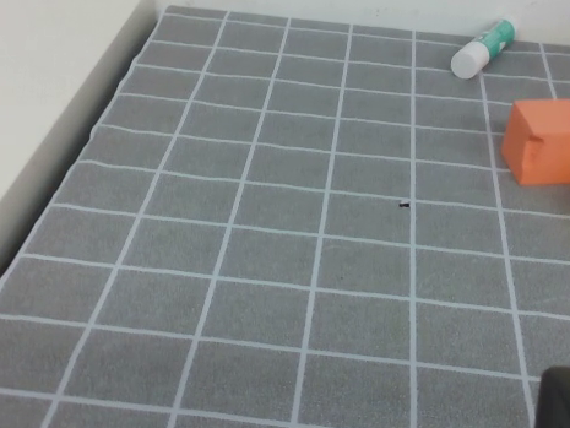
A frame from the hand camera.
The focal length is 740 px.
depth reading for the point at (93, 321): 36.3 centimetres
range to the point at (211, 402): 32.7 centimetres
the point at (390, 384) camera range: 33.8 centimetres
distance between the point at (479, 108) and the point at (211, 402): 32.2 centimetres
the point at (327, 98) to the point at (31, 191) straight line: 21.9 centimetres
